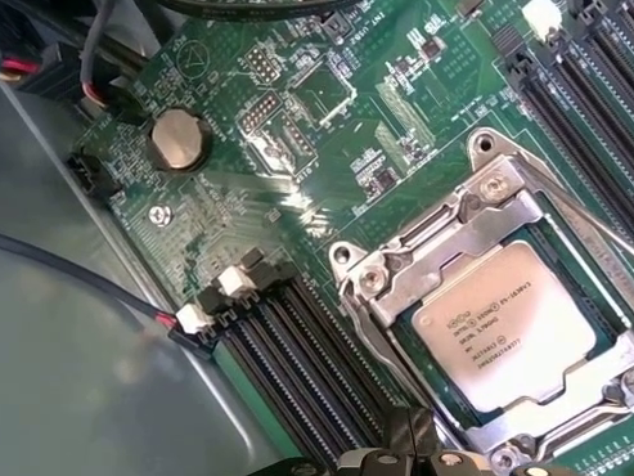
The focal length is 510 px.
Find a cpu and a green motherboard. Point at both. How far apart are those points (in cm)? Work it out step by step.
Cpu: at (507, 340), depth: about 14.9 cm
Green motherboard: at (344, 139), depth: about 16.2 cm
Difference in the image plane: about 8.0 cm
Depth difference = 16.2 - 14.9 = 1.3 cm
Distance = sqrt(difference in the image plane^2 + depth difference^2) = sqrt(8.0^2 + 1.3^2) = 8.1 cm
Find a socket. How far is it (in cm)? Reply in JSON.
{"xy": [372, 281], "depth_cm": 16.0}
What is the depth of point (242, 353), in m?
0.175
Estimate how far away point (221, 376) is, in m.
0.182
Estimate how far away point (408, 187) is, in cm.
15.9
